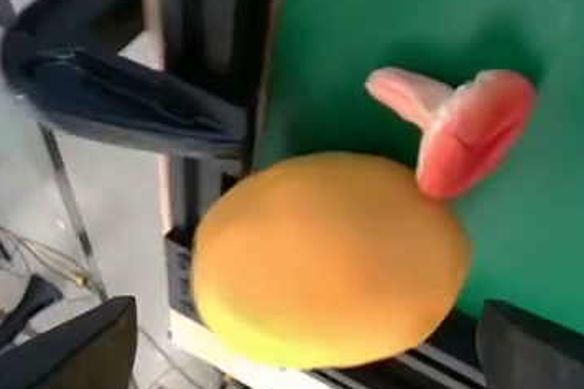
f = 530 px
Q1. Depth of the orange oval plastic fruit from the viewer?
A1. 11.6 cm

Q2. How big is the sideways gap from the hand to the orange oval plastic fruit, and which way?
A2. right: 0.4 cm

